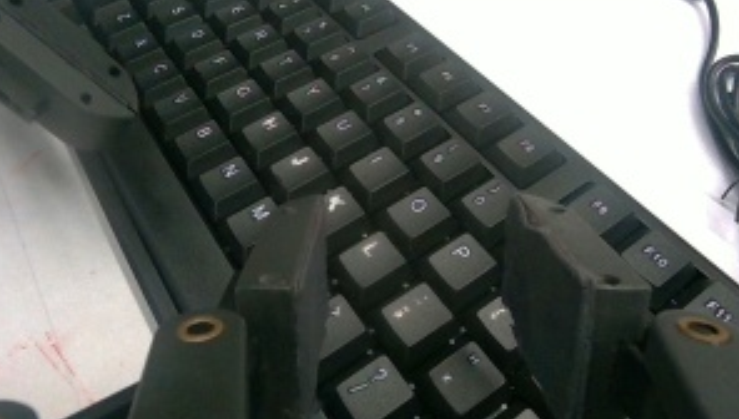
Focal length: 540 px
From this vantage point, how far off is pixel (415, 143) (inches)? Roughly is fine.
Around 7 inches.
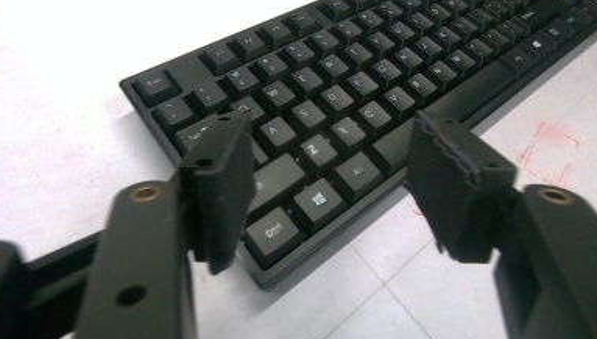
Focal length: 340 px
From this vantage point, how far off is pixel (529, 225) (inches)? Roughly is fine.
Around 3 inches.
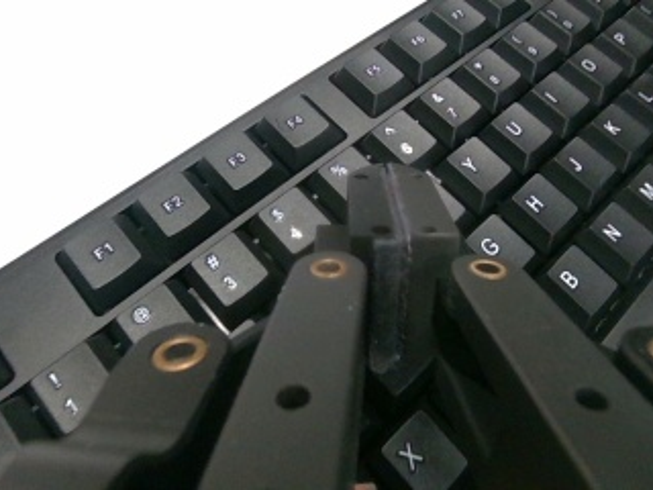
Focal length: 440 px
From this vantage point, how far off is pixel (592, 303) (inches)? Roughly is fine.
Around 4 inches.
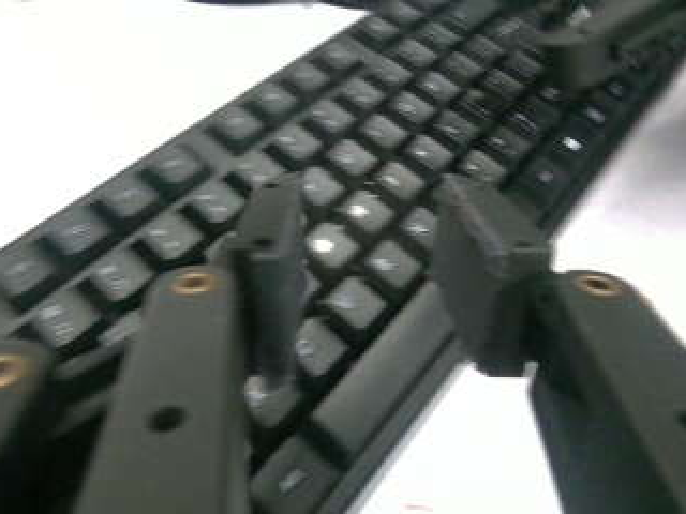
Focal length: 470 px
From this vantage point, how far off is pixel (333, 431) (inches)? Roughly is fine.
Around 5 inches.
